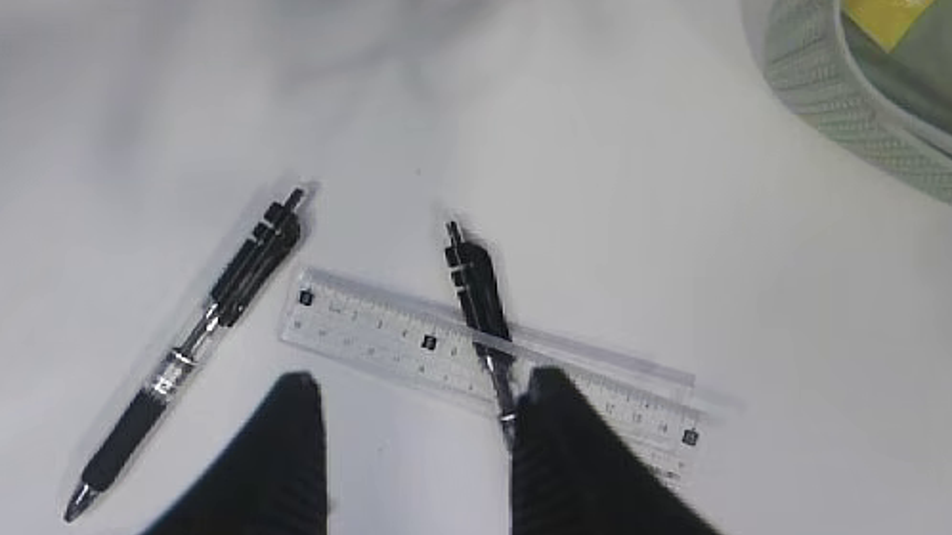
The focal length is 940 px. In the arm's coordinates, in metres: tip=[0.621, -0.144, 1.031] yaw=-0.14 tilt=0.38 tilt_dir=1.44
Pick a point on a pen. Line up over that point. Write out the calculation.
Pen: pixel (274, 237)
Spot straight below the gripper: (404, 236)
Offset right in the image ~ -0.049 m
Offset up in the image ~ 0.000 m
Image right, in the arm's axes = (cos(yaw), sin(yaw)) = (cos(-0.14), sin(-0.14)) = (0.990, -0.140)
Image up, in the arm's axes = (-sin(yaw), cos(yaw)) = (0.140, 0.990)
Move = offset right * image right + offset up * image up = -0.049 * (0.990, -0.140) + 0.000 * (0.140, 0.990) = (-0.049, 0.007) m
Target = tip + move = (0.621, -0.144) + (-0.049, 0.007) = (0.572, -0.137) m
Length of the move = sqrt((-0.049)**2 + 0.007**2) = 0.049 m
Lined up before the move (within 0.02 m)? 0.049 >= 0.02, so no
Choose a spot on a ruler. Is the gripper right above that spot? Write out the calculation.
Ruler: pixel (406, 341)
Spot straight below the gripper: (404, 236)
Offset right in the image ~ 0.000 m
Offset up in the image ~ -0.039 m
Image right, in the arm's axes = (cos(yaw), sin(yaw)) = (cos(-0.14), sin(-0.14)) = (0.990, -0.140)
Image up, in the arm's axes = (-sin(yaw), cos(yaw)) = (0.140, 0.990)
Move = offset right * image right + offset up * image up = 0.000 * (0.990, -0.140) + (-0.039) * (0.140, 0.990) = (-0.005, -0.039) m
Target = tip + move = (0.621, -0.144) + (-0.005, -0.039) = (0.616, -0.183) m
Length of the move = sqrt((-0.005)**2 + (-0.039)**2) = 0.039 m
Lined up (within 0.02 m)? 0.039 >= 0.02, so no
